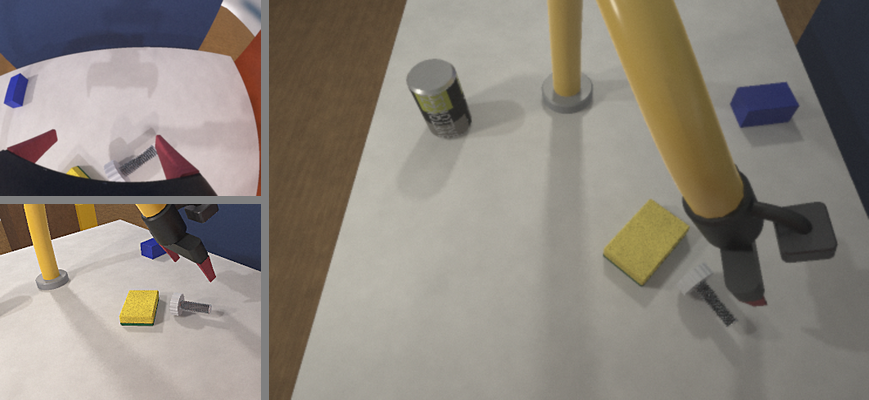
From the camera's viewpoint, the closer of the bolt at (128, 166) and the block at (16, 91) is the bolt.
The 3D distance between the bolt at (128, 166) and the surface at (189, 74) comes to 22.9 cm.
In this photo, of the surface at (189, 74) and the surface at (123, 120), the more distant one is the surface at (189, 74).
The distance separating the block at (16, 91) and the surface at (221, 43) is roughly 237.0 cm.
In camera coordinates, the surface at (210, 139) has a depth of 18.2 cm.
